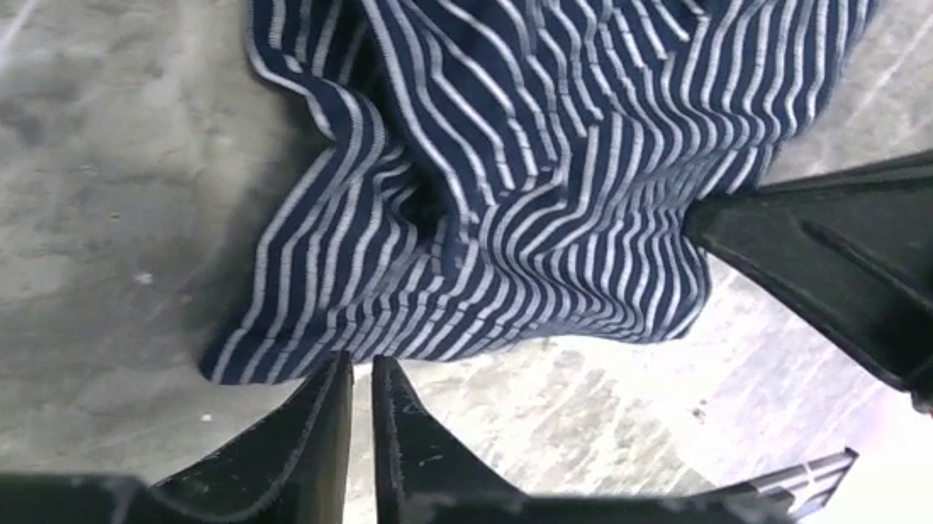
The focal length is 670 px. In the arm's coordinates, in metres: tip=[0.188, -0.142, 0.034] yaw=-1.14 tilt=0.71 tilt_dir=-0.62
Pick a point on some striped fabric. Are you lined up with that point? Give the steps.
Striped fabric: pixel (535, 65)
Spot straight below the gripper: (324, 335)
Offset right in the picture ≈ 0.052 m
Offset up in the picture ≈ 0.058 m
Picture right, in the arm's axes = (cos(yaw), sin(yaw)) = (cos(-1.14), sin(-1.14)) = (0.418, -0.909)
Picture up, in the arm's axes = (-sin(yaw), cos(yaw)) = (0.909, 0.418)
Move = offset right * picture right + offset up * picture up = 0.052 * (0.418, -0.909) + 0.058 * (0.909, 0.418) = (0.074, -0.023) m
Target = tip + move = (0.188, -0.142) + (0.074, -0.023) = (0.262, -0.165) m
Distance to move = sqrt(0.074^2 + (-0.023)^2) = 0.077 m
Lined up (within 0.02 m)? 0.077 >= 0.02, so no
